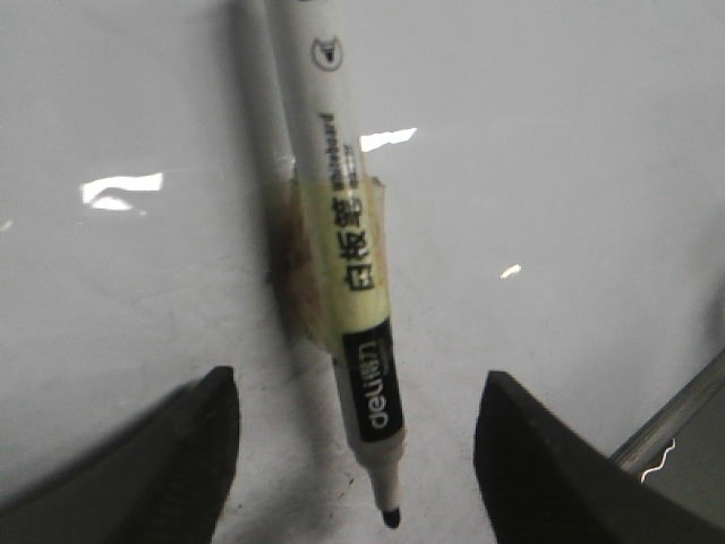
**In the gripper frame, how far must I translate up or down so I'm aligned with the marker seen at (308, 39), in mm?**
up: 72 mm

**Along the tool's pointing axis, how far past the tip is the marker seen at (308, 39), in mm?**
19 mm

